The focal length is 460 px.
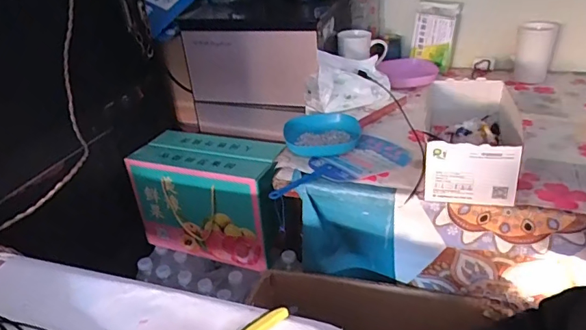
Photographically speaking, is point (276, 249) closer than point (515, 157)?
No

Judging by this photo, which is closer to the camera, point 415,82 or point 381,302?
point 381,302

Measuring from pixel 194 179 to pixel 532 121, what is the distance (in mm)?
657

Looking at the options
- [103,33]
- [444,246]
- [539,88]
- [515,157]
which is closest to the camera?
[515,157]

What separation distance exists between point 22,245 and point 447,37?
102.5 cm

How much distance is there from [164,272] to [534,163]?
0.772 m

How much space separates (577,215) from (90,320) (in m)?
0.634

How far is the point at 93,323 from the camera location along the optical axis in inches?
21.30

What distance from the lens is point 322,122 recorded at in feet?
2.837

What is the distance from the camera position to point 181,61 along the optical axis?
1.081 m

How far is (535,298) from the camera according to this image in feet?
2.318

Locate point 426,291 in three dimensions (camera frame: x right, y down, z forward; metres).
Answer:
(0.221, 0.210, 0.764)

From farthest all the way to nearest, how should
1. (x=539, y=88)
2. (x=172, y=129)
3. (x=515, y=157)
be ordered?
(x=172, y=129) > (x=539, y=88) > (x=515, y=157)

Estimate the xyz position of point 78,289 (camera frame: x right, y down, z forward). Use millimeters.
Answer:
(-276, 160, 591)

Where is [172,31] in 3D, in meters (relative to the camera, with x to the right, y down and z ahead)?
(-0.273, -0.302, 1.038)

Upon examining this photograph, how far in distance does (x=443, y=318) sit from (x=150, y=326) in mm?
476

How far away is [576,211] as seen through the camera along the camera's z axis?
62.2cm

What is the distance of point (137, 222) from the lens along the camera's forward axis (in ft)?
3.413

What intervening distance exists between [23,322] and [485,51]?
1.160m

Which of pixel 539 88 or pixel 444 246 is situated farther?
pixel 539 88

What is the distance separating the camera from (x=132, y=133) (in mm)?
1006

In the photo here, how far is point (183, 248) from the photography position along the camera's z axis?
105.8 cm

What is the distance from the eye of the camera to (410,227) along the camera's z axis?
2.305 ft
